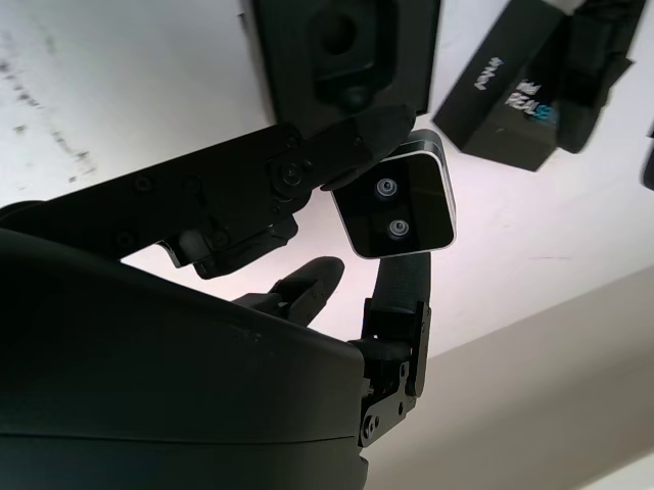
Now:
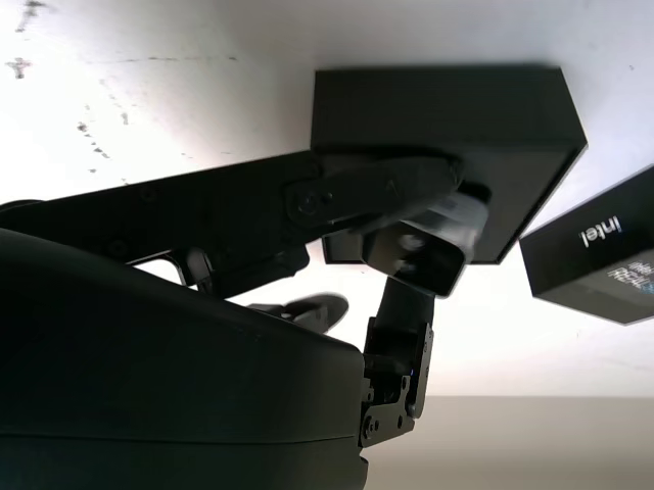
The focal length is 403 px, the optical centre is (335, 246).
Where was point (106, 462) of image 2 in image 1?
on the gripper
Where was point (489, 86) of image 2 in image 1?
out of view
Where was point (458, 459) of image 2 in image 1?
[430, 405]
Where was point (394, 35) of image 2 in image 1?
out of view
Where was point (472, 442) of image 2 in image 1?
[436, 385]
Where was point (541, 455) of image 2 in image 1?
[495, 372]
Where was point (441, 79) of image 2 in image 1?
out of view
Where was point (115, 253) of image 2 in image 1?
on the gripper
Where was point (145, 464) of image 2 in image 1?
on the gripper
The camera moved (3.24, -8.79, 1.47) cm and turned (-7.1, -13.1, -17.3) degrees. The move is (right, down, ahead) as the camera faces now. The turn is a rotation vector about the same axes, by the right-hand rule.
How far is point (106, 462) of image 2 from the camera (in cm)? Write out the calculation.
Match in image 1: it moves with the camera, so can't triangulate
Depth ≈ 5.1 cm
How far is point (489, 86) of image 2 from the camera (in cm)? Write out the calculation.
Match in image 1: out of view, so can't triangulate
Depth ≈ 13.4 cm
